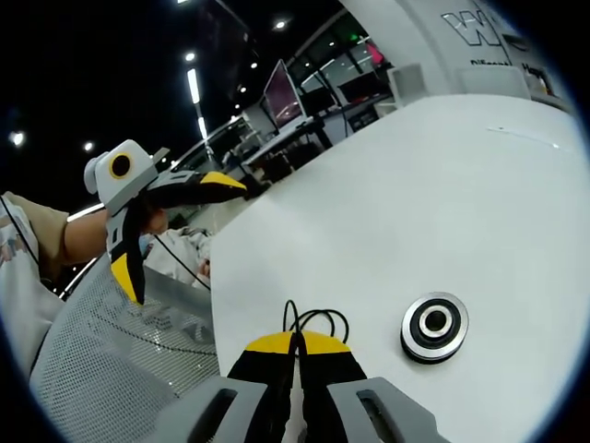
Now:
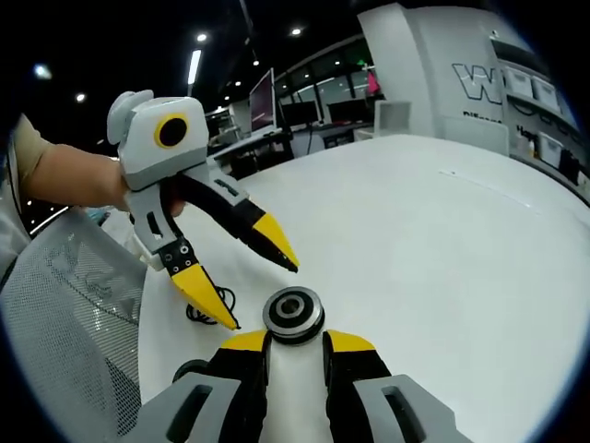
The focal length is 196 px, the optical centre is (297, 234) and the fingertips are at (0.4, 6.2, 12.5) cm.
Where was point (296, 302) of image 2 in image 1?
[443, 317]
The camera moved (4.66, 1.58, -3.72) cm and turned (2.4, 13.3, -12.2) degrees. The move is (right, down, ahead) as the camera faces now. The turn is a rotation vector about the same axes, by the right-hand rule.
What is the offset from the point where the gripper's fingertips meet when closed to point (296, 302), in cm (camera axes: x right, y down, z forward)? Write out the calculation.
Same point in image 1: (443, 317)
Lens distortion: too large to triangulate
Depth ≈ 13.1 cm
Right of the camera ≈ -0.1 cm
Down from the camera ≈ 4.8 cm
Offset = (right, down, depth) − fingertips = (-0.1, 4.8, 13.1) − (0.4, 6.2, 12.5) = (-0.5, -1.4, 0.6) cm
If I closed now, would that point be between the fingertips? maybe
